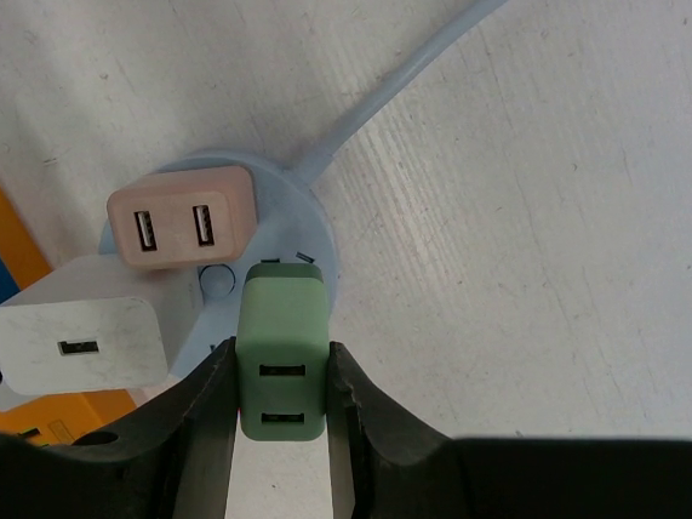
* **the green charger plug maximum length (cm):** 6
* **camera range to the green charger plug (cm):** 13
